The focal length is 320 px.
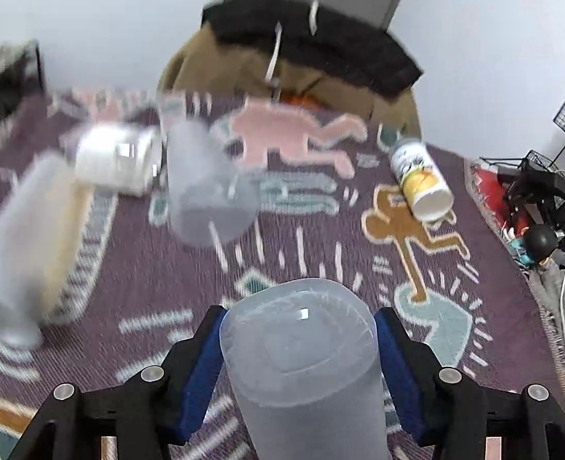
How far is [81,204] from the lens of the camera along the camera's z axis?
11.62 inches

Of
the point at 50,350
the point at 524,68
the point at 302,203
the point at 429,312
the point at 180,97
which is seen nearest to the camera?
the point at 50,350

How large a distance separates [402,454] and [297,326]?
0.207m

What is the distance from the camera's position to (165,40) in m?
1.335

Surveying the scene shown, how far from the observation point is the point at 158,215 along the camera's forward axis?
31.5 cm

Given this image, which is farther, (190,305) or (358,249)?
(358,249)

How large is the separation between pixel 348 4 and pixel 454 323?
64.43 inches

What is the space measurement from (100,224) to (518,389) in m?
0.509

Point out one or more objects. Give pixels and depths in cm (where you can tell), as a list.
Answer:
- tall frosted cup [14,248]
- white container [117,155]: 27.7 cm
- small yellow-labelled bottle [420,181]: 39.0 cm
- frosted translucent plastic cup [307,408]: 9.7 cm

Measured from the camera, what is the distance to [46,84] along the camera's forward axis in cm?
125.6

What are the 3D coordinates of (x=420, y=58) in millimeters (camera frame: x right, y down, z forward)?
(627, -797, 1212)

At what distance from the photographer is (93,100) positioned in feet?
1.216

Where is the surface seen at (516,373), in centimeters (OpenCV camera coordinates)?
(28.4, 17.8, 28.0)

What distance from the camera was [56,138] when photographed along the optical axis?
33.5 cm

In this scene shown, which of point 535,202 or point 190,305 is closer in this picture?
point 190,305

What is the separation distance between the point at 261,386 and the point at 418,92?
1.465m

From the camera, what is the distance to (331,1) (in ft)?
4.282

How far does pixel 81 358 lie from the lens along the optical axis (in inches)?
8.05
